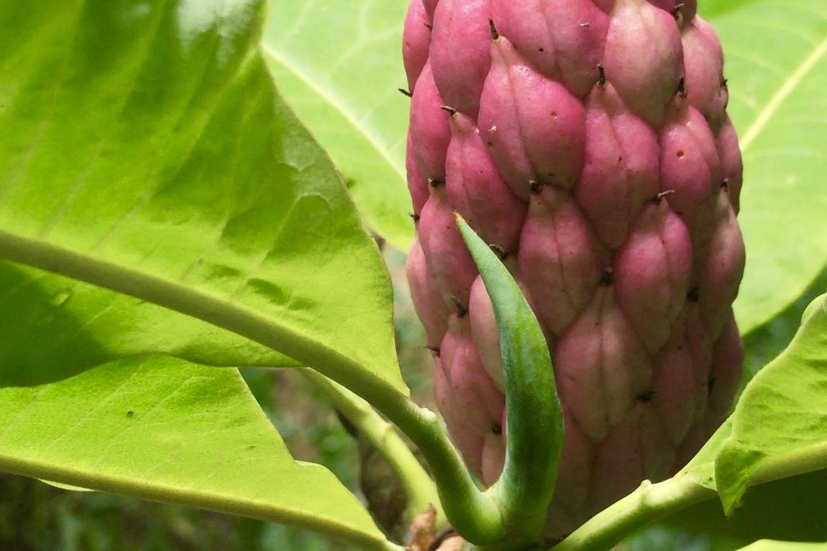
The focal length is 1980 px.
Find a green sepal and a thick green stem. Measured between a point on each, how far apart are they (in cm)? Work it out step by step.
Green sepal: pixel (520, 403), depth ~ 25.1 cm
Thick green stem: pixel (598, 538), depth ~ 28.2 cm
Gap across the image ~ 2.4 cm
Depth gap = 28.2 - 25.1 = 3.1 cm
Distance = sqrt(gap across the image**2 + depth gap**2) = sqrt(2.4**2 + 3.1**2) = 3.9 cm
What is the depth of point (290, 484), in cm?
30.0
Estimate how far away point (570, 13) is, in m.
0.266
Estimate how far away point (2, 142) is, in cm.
22.6
